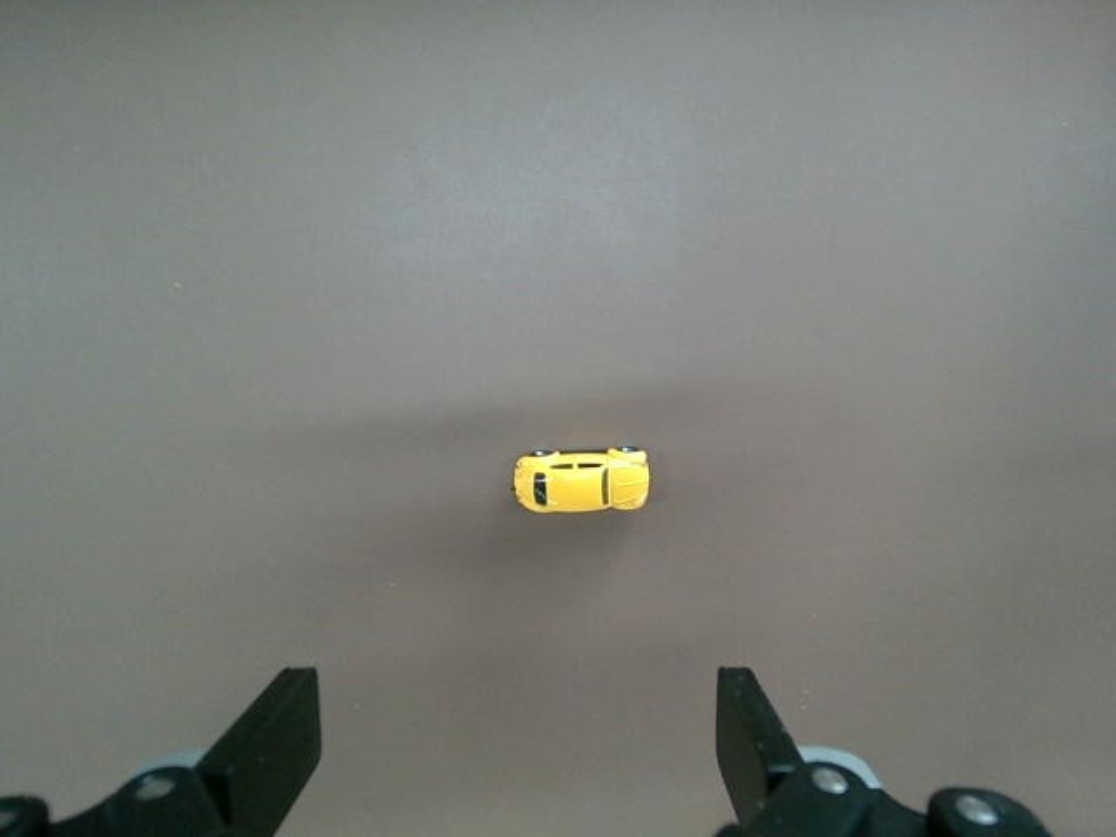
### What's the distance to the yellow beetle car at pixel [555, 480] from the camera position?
roughly 511 millimetres

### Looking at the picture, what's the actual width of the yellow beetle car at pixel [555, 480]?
roughly 47 millimetres

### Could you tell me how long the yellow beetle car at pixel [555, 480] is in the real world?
roughly 105 millimetres

